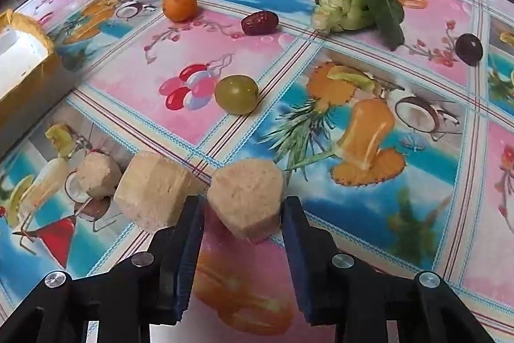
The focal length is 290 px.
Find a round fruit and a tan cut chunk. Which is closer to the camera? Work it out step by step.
Round fruit: at (237, 92), depth ~ 16.6 cm
Tan cut chunk: at (245, 194), depth ~ 11.2 cm
Compare the depths: 11.2 < 16.6
Answer: tan cut chunk
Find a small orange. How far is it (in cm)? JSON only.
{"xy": [178, 6], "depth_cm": 23.8}
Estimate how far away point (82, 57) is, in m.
0.239
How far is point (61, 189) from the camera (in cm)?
15.6
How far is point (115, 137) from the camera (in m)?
0.176
